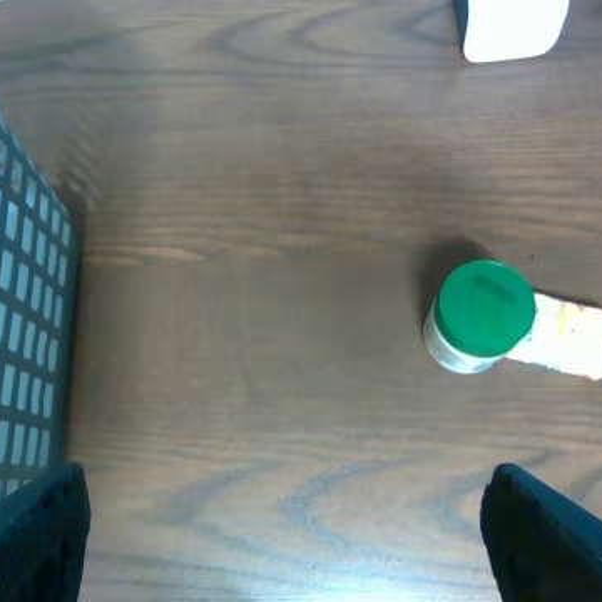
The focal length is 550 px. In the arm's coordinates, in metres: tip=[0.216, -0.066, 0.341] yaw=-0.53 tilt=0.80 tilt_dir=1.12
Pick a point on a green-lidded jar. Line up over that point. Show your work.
Green-lidded jar: pixel (480, 320)
Spot straight below the gripper: (315, 496)
Gap right in the picture ≈ 0.115 m
Gap up in the picture ≈ 0.113 m
Picture right, in the arm's axes = (cos(yaw), sin(yaw)) = (cos(-0.53), sin(-0.53)) = (0.863, -0.506)
Picture up, in the arm's axes = (-sin(yaw), cos(yaw)) = (0.506, 0.863)
Move = gap right × picture right + gap up × picture up = 0.115 × (0.863, -0.506) + 0.113 × (0.506, 0.863) = (0.156, 0.039) m
Goal = tip + move = (0.216, -0.066) + (0.156, 0.039) = (0.372, -0.027) m
Length of the move = √(0.156² + 0.039²) = 0.161 m
Lined up already (within 0.02 m)? 0.161 ≥ 0.02, so no
